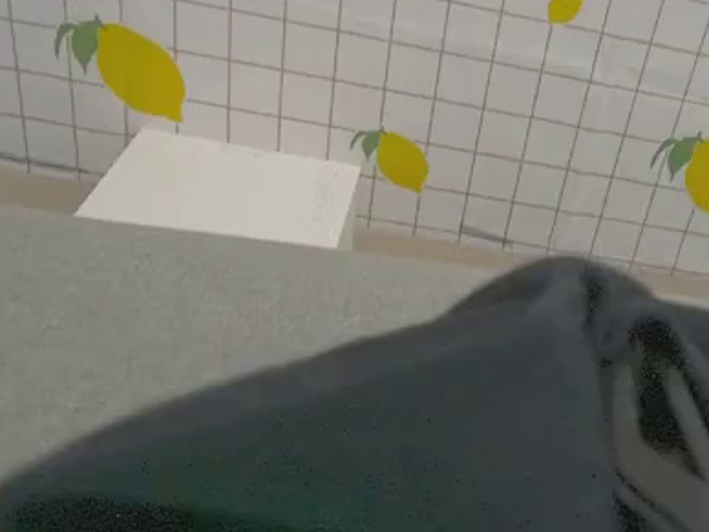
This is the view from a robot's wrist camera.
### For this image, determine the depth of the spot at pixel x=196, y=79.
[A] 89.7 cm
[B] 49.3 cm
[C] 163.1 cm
[A]

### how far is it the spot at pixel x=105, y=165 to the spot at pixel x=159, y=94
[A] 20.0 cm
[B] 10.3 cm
[B]

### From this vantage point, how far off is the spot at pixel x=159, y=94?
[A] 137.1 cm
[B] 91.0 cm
[B]

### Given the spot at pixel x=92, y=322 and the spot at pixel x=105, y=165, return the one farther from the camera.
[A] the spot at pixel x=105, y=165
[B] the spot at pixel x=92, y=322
[A]

